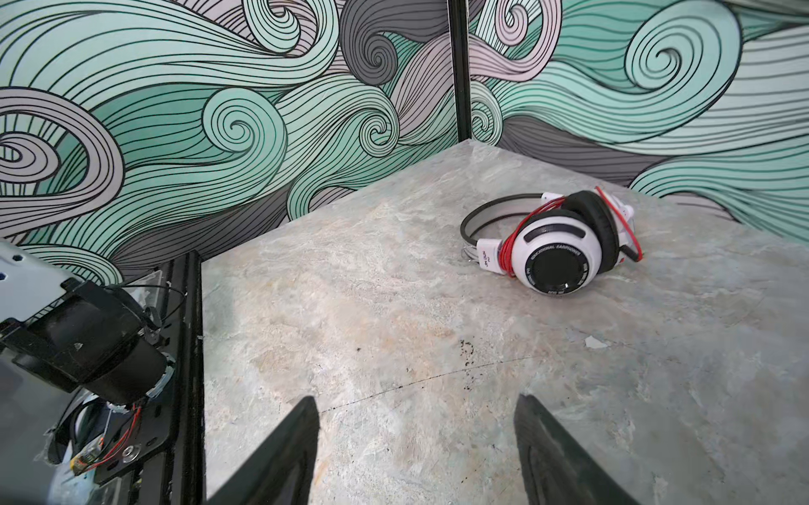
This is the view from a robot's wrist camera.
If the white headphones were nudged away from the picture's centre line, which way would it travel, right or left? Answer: right
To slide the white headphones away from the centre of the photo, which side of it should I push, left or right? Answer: left
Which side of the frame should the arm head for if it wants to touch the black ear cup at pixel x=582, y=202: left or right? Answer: right
